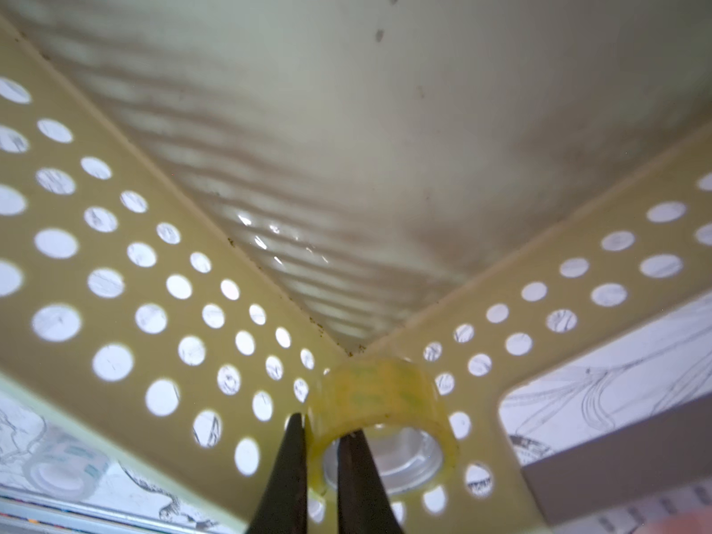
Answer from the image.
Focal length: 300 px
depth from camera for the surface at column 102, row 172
about 10.8 centimeters
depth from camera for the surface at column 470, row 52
about 9.9 centimeters
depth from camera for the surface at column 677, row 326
about 15.5 centimeters
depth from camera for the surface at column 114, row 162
about 10.7 centimeters
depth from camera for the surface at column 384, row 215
about 12.4 centimeters
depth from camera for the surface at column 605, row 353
about 16.2 centimeters
